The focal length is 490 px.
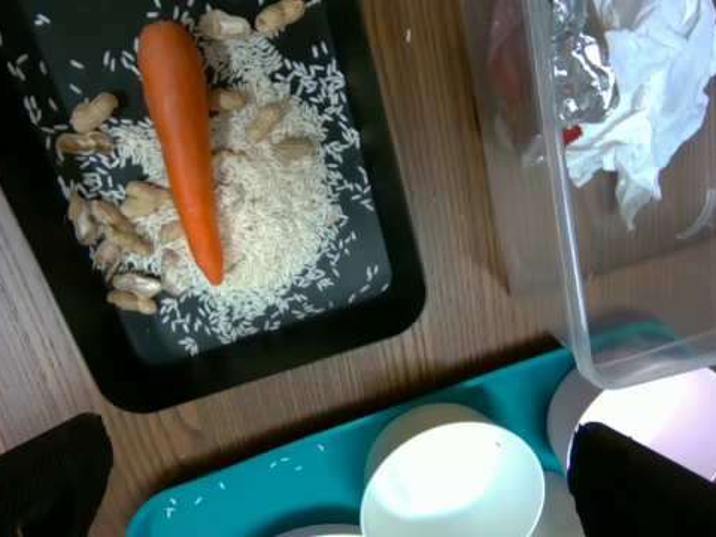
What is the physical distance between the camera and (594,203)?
0.319 meters

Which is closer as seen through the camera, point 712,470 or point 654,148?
point 654,148

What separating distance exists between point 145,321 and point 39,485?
0.746ft

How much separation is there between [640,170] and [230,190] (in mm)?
236

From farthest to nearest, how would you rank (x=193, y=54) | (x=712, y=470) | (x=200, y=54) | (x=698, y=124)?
(x=712, y=470) → (x=698, y=124) → (x=200, y=54) → (x=193, y=54)

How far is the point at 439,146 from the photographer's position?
293mm

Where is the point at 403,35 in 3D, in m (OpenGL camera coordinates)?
(0.025, 0.131, -0.273)

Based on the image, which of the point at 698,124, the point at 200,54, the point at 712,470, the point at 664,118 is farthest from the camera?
the point at 712,470

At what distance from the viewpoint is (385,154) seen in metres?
0.268

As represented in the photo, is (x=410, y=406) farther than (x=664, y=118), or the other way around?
(x=410, y=406)

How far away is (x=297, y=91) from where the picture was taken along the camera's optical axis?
267 millimetres

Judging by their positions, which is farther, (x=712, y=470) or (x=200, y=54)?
(x=712, y=470)

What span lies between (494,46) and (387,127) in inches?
2.56

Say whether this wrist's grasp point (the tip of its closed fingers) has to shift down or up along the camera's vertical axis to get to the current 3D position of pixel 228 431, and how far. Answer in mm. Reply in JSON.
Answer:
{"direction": "down", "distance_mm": 75}

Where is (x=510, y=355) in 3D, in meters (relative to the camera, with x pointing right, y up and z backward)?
(0.106, -0.061, -0.340)

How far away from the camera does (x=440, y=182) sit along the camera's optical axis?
29.9cm

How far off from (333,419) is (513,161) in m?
0.201

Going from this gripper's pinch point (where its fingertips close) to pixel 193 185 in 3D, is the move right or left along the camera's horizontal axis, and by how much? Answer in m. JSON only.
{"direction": "left", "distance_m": 0.081}

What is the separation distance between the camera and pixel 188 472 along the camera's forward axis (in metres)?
0.321

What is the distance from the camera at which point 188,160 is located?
24.2 cm

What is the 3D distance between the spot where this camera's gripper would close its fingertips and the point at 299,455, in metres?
0.253

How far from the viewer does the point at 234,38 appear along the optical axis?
0.829ft

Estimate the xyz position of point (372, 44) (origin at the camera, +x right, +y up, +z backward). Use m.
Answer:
(0.008, 0.126, -0.271)

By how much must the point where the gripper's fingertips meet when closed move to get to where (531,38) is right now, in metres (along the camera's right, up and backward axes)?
(0.072, 0.124, -0.095)

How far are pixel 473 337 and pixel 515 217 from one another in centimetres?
9.8

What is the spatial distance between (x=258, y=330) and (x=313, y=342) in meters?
0.036

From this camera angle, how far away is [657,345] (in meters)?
0.255
